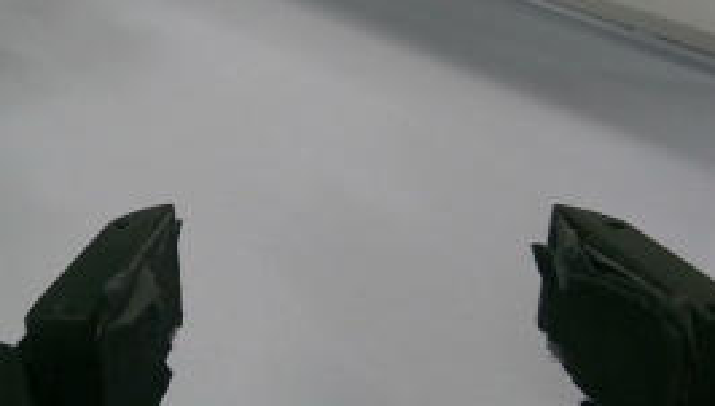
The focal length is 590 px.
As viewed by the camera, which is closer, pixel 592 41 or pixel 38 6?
pixel 592 41

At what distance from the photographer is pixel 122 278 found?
76 millimetres

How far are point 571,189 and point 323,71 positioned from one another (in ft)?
0.398

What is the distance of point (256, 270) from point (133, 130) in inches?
4.11

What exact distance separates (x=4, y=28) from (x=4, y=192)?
4.94 inches

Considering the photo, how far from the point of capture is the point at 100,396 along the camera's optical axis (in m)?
0.068

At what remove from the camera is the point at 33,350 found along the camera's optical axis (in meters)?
0.066

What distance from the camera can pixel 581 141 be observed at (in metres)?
0.230

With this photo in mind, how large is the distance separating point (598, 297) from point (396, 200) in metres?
0.145

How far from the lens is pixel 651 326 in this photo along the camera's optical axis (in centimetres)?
7.7

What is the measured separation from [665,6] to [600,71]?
0.033 m

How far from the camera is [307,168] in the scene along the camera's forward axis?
0.245 meters

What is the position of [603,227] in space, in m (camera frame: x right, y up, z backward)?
(0.038, -0.004, -0.094)

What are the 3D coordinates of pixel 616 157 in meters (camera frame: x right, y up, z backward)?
(0.095, 0.017, -0.224)

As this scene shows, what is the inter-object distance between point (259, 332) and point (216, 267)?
0.111ft

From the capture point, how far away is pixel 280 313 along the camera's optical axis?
8.40 inches

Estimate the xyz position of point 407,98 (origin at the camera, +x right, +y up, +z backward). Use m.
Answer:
(0.021, 0.045, -0.256)

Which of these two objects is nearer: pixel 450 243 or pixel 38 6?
pixel 450 243

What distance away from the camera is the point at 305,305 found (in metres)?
0.213

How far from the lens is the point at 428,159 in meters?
0.237

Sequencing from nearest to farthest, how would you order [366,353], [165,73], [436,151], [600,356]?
1. [600,356]
2. [366,353]
3. [436,151]
4. [165,73]

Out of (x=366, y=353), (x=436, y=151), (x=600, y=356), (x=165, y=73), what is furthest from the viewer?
(x=165, y=73)

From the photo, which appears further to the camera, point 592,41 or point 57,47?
point 57,47
